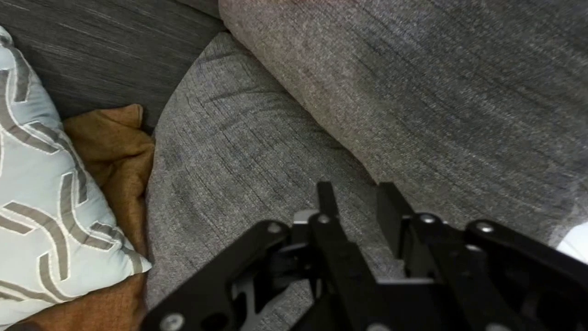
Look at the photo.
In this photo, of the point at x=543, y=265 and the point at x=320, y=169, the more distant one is the point at x=320, y=169.
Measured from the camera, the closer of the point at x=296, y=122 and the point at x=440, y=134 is the point at x=440, y=134.
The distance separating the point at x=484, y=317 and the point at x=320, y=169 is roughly 35.5 cm.
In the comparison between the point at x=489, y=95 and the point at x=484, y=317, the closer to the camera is the point at x=484, y=317.
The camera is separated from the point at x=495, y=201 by 29.6 cm.
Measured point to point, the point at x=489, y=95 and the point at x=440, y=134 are 4.8 cm apart.
